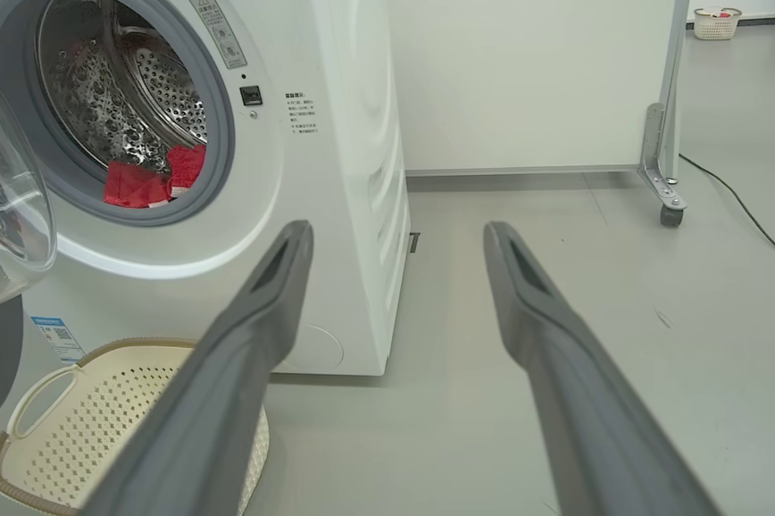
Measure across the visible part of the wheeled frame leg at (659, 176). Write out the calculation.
Physical size ≈ 25.2 cm
Opposite edges: (646, 115), (671, 226)
Size in pixels = √((671 − 646)² + (226 − 115)²) = 114 px
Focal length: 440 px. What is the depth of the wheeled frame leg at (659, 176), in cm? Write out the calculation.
Depth = focal length × physical size ÷ size in pixels = 440 × 25.2 ÷ 114 = 97.3 cm
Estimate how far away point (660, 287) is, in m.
0.771
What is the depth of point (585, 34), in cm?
90.0
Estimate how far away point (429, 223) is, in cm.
107.2
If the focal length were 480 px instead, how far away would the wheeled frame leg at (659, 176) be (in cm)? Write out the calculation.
Depth = focal length × physical size ÷ size in pixels = 480 × 25.2 ÷ 114 = 106.1 cm
